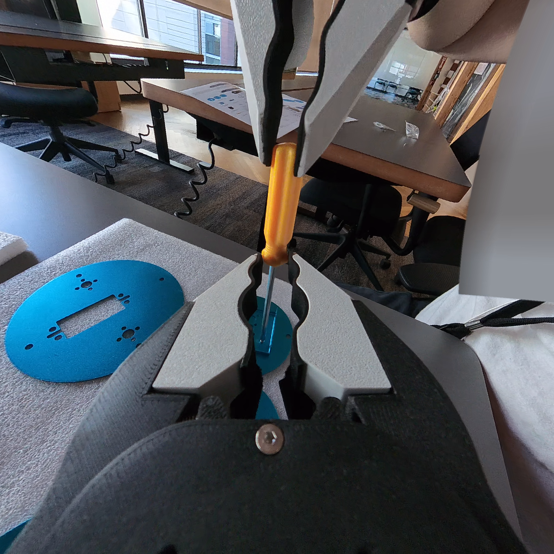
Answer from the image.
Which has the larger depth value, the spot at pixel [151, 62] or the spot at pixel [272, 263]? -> the spot at pixel [151, 62]
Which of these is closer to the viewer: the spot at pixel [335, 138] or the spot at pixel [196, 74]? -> the spot at pixel [335, 138]
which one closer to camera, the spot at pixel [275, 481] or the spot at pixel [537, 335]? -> the spot at pixel [275, 481]
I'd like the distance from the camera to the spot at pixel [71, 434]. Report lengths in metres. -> 0.136 meters
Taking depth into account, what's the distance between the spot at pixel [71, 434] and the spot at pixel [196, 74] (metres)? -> 5.263 meters
